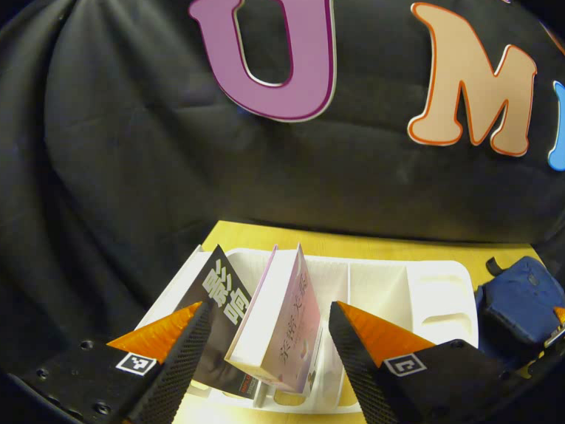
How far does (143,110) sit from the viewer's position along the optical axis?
360mm

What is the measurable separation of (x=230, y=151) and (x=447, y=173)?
0.442 metres

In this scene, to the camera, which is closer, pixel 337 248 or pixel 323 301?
pixel 323 301

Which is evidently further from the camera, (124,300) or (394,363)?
(124,300)

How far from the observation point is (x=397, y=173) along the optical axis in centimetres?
42.1

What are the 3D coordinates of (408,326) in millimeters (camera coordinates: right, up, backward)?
(162, -167, -239)

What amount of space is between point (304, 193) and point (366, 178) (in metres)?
0.136

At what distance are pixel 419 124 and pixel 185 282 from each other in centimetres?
42.7

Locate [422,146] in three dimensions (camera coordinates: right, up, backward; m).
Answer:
(0.256, 0.134, -0.364)

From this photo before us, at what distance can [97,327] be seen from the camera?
45.4cm

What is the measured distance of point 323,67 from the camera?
0.283 m

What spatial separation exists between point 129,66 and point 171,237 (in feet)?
1.546

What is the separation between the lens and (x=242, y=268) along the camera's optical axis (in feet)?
1.017

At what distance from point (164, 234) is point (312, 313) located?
438 millimetres

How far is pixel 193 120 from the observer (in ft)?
1.286

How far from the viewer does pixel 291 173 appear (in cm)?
46.5

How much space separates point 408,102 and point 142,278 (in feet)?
2.591

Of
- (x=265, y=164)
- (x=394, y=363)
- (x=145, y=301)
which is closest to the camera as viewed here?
(x=394, y=363)

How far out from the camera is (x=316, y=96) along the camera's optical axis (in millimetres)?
329

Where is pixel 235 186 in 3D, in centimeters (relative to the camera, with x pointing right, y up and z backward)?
(-10.4, 6.4, -51.0)

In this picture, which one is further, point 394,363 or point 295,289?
point 295,289

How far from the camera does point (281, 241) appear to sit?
561mm

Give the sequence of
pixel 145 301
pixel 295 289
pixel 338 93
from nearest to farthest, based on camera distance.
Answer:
pixel 295 289 < pixel 338 93 < pixel 145 301
